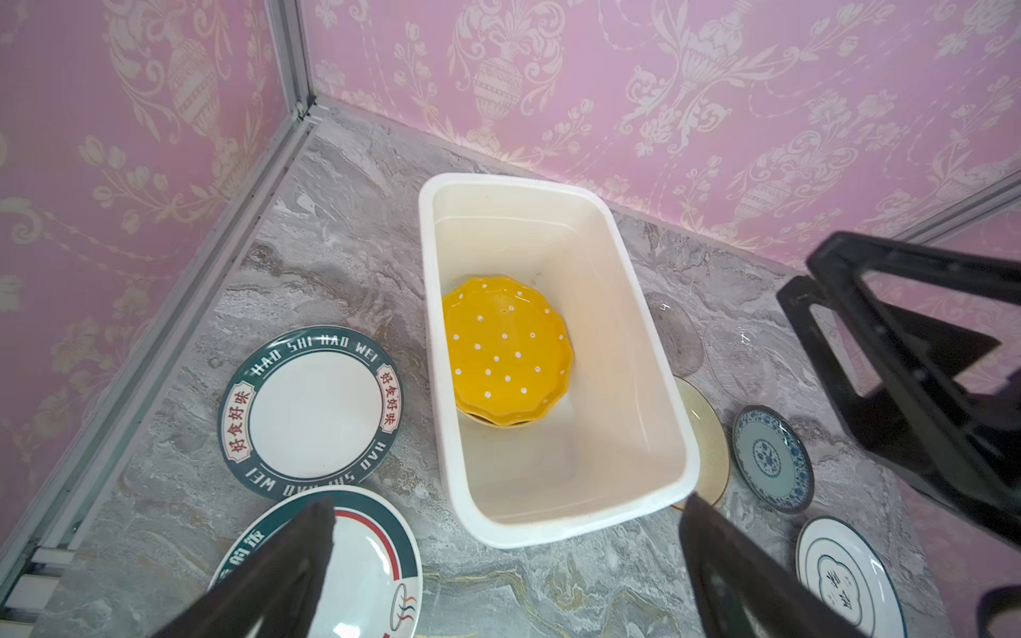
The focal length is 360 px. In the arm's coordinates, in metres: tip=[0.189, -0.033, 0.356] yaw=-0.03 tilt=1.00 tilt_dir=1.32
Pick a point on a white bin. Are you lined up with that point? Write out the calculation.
White bin: pixel (544, 481)
Where the gripper would land if lowered straight down: (401, 522)
Offset right in the picture: about 0.170 m
Offset up in the picture: about 0.040 m
Picture right, in the arm's axes = (cos(yaw), sin(yaw)) = (cos(-0.03), sin(-0.03)) = (1.000, -0.030)
Picture up, in the arm's axes = (-sin(yaw), cos(yaw)) = (0.030, 1.000)
Move = offset right * picture right + offset up * picture up = 0.170 * (1.000, -0.030) + 0.040 * (0.030, 1.000) = (0.171, 0.035) m
Goal = tip + move = (0.189, -0.033) + (0.171, 0.035) = (0.360, 0.002) m
Length of the move = sqrt(0.171^2 + 0.035^2) = 0.175 m
Lined up (within 0.02 m)? 0.175 >= 0.02, so no
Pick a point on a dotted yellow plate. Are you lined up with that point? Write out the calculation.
Dotted yellow plate: pixel (508, 342)
Where the gripper would land if lowered straight down: (401, 522)
Offset right in the picture: about 0.115 m
Offset up in the picture: about 0.200 m
Picture right, in the arm's axes = (cos(yaw), sin(yaw)) = (cos(-0.03), sin(-0.03)) = (1.000, -0.030)
Picture up, in the arm's axes = (-sin(yaw), cos(yaw)) = (0.030, 1.000)
Move = offset right * picture right + offset up * picture up = 0.115 * (1.000, -0.030) + 0.200 * (0.030, 1.000) = (0.121, 0.197) m
Goal = tip + move = (0.189, -0.033) + (0.121, 0.197) = (0.310, 0.164) m
Length of the move = sqrt(0.121^2 + 0.197^2) = 0.231 m
Lined up (within 0.02 m)? 0.231 >= 0.02, so no
